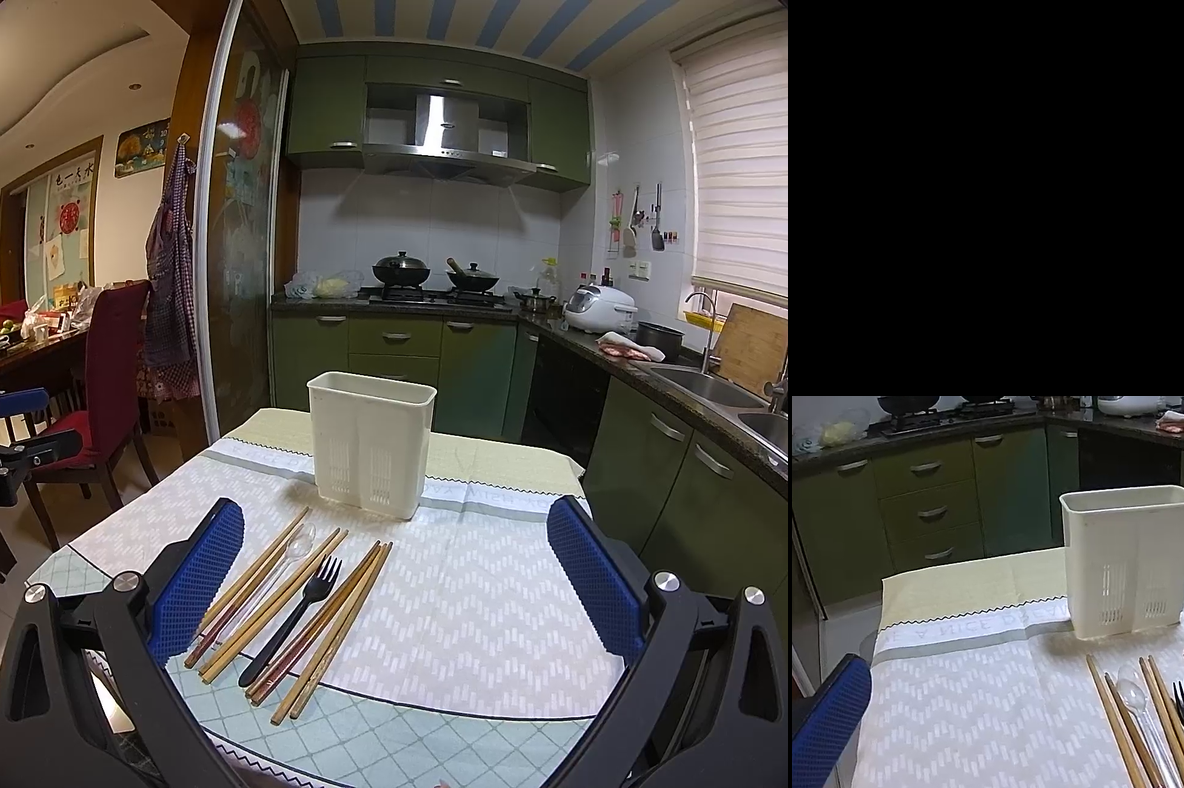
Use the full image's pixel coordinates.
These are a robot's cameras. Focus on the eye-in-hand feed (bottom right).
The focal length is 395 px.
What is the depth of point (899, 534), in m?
1.788
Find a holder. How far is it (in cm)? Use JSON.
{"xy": [1130, 564], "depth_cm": 40.8}
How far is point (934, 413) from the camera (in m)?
1.922
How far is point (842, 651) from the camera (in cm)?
153.7
